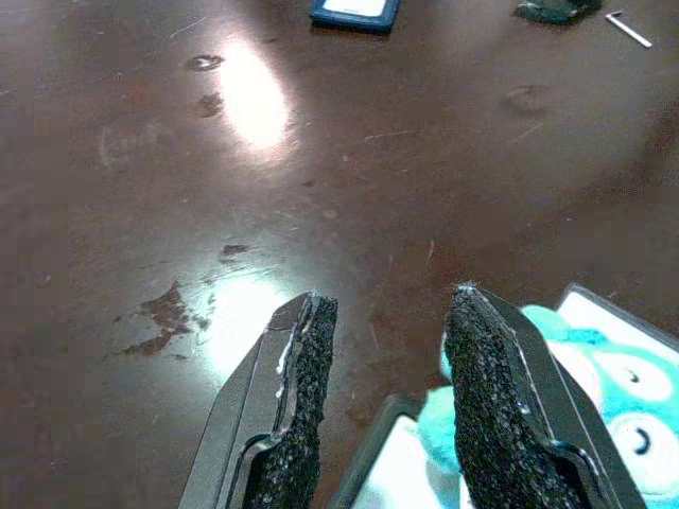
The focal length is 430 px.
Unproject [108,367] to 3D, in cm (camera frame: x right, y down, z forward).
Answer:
(-10.3, 5.0, 18.8)

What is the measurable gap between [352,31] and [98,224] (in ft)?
0.814

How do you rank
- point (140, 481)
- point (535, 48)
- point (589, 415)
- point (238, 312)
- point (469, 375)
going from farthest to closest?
point (535, 48)
point (238, 312)
point (140, 481)
point (469, 375)
point (589, 415)

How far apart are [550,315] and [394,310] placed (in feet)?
0.224

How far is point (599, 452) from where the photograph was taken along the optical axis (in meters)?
0.063

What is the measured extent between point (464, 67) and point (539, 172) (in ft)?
0.376

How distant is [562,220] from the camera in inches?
9.28

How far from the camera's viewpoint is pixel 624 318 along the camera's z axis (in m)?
0.201

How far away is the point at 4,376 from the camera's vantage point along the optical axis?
0.593 feet

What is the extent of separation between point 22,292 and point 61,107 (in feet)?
0.510

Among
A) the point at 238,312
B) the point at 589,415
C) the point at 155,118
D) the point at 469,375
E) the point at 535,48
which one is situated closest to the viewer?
the point at 589,415

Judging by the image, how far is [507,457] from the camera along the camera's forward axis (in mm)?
71

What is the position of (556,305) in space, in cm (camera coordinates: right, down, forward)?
(10.2, 2.5, 20.6)

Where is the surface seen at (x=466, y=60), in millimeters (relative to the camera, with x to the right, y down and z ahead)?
(93, -146, 327)

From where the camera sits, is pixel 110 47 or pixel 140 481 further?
pixel 110 47

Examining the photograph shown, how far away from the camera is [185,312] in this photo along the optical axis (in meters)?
0.203

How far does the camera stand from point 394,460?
0.162 meters

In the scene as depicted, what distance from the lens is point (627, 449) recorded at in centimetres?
12.4

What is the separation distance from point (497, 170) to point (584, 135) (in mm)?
71

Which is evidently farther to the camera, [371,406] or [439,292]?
[439,292]

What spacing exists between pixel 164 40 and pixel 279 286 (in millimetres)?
259

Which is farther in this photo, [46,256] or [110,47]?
[110,47]

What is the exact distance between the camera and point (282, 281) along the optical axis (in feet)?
0.699
